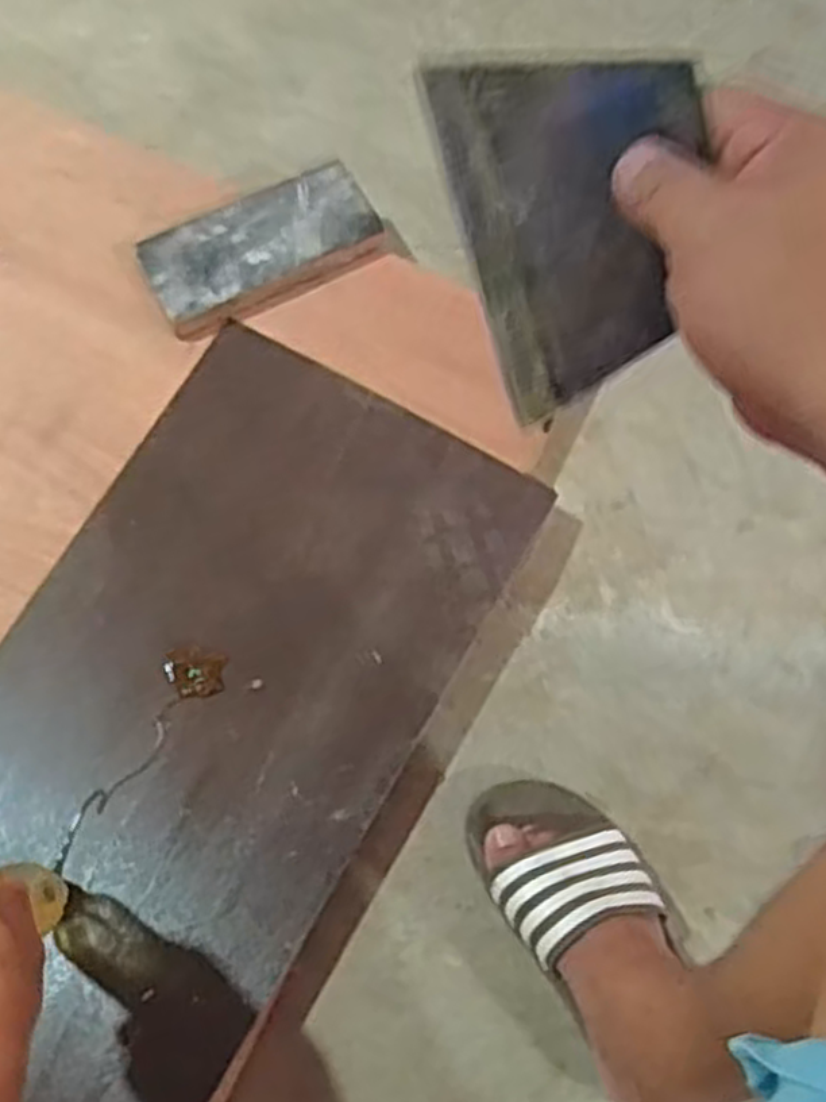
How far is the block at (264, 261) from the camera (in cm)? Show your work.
Edges: (152, 296), (369, 200)
True span ≈ 20.1 cm
Apparent span = √((369 − 152)² + (296 − 200)²) = 237 px
Focal length ≈ 1030 px
Distance from the camera = focal length × true span ÷ apparent span = 1030 × 20.1 ÷ 237 = 87.4 cm
